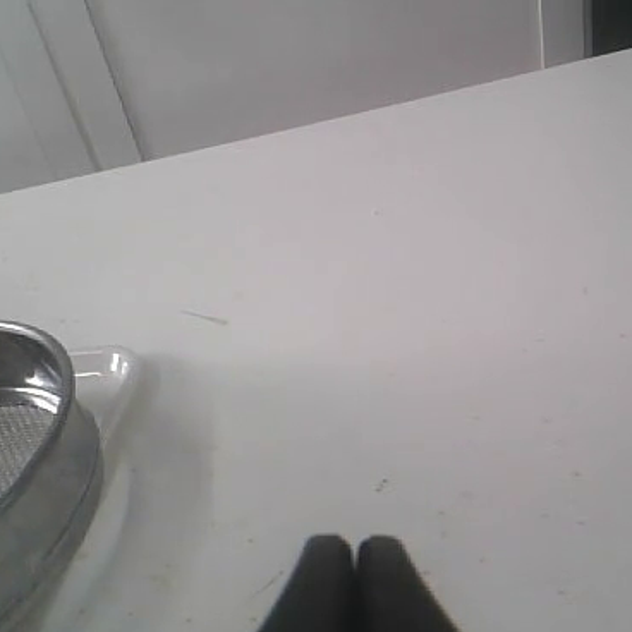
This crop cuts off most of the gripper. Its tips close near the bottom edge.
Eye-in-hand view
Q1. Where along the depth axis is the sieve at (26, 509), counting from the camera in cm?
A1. Roughly 30.6 centimetres

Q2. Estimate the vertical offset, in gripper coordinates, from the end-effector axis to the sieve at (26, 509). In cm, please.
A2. Down by 7.7 centimetres

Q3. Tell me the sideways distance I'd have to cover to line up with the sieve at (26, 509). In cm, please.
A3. Left by 11.2 centimetres

